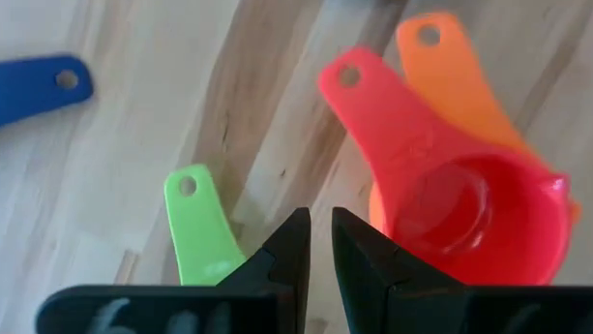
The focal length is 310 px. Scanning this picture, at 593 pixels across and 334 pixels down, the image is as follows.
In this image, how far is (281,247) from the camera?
7.4cm

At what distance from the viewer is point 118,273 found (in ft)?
0.682

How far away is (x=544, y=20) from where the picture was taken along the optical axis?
176 mm

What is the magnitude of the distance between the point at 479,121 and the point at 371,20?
0.086 m

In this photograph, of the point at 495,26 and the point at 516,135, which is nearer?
the point at 516,135

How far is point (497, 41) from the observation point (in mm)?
179

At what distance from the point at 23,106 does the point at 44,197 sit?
2.37 inches

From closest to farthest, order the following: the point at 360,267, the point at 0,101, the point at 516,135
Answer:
the point at 360,267 → the point at 516,135 → the point at 0,101

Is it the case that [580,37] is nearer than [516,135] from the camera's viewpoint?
No

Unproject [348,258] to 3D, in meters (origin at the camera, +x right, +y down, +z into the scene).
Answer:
(0.014, 0.025, 0.083)

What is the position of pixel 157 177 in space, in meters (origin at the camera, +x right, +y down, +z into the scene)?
(-0.088, 0.007, 0.196)

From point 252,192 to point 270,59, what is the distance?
8.1 centimetres

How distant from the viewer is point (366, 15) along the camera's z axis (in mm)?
178

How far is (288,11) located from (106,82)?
0.383 ft

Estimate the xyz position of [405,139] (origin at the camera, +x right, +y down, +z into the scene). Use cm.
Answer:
(4.6, -1.2, 13.3)

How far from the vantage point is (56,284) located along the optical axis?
210 mm

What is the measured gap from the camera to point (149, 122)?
0.191 meters

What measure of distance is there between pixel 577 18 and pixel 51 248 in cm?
35.1

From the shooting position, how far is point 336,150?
7.51 inches

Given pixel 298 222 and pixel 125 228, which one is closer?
pixel 298 222

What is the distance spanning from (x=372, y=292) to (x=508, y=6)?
191 millimetres

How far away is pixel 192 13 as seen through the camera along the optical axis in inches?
7.09

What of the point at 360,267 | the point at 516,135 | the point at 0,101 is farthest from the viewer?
the point at 0,101
